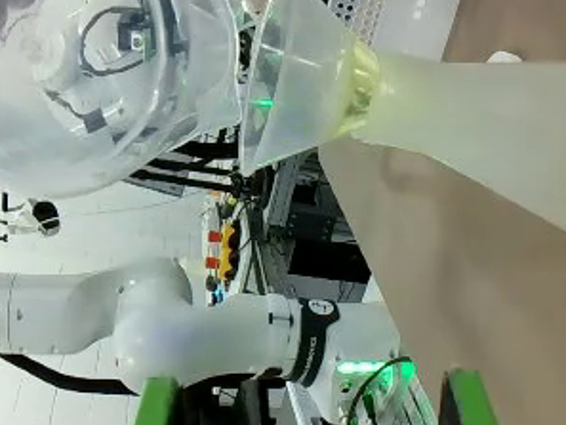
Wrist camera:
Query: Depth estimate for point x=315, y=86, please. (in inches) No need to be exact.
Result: 11 in
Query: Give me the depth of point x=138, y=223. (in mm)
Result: 3728 mm
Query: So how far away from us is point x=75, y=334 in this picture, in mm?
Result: 859 mm
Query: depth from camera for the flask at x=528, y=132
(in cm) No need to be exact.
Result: 32 cm
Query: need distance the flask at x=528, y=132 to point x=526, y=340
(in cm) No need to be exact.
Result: 18 cm
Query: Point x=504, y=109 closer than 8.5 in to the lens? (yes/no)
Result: no
